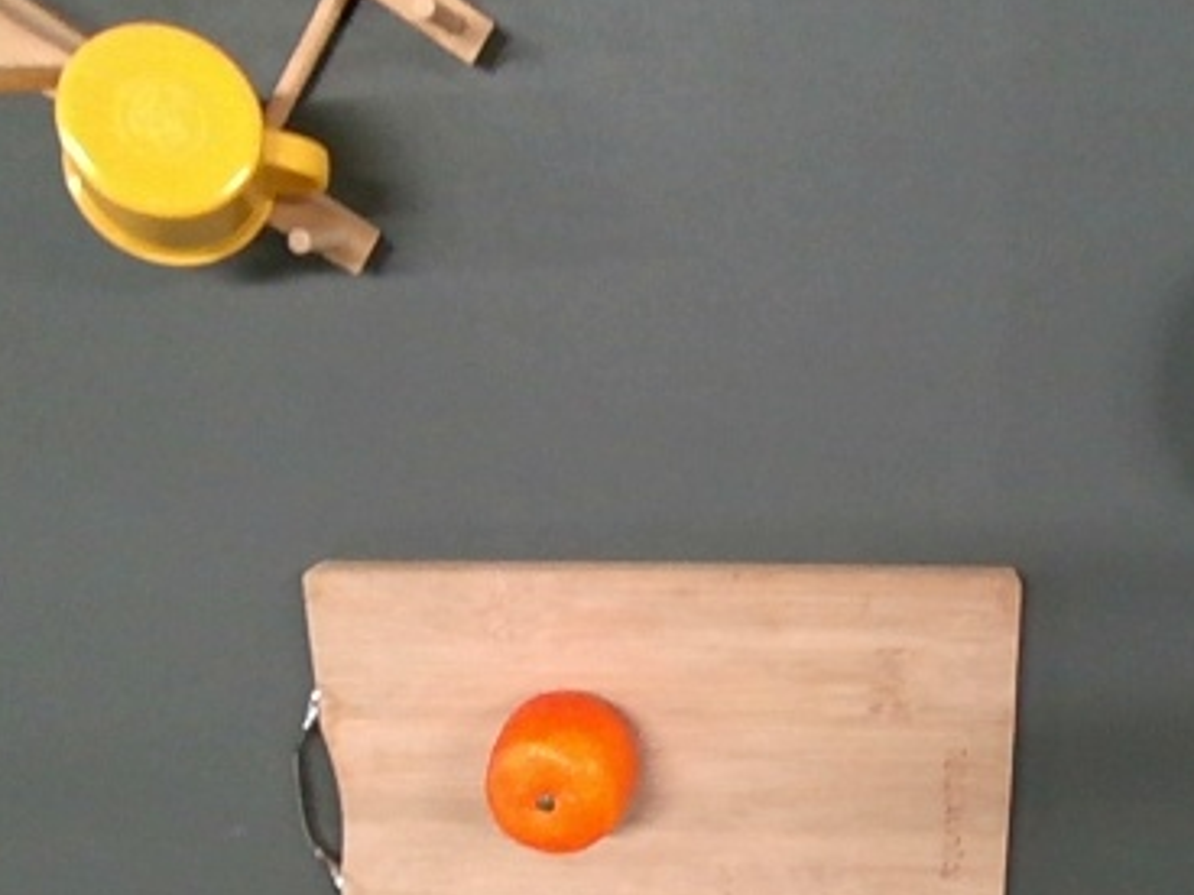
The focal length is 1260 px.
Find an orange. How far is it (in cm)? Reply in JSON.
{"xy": [562, 763], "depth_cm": 54.7}
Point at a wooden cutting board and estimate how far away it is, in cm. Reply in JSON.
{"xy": [803, 870], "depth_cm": 61.8}
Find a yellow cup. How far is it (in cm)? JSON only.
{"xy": [173, 163], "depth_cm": 44.3}
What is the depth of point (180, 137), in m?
0.443
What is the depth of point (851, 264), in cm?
54.5
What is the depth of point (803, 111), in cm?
52.8
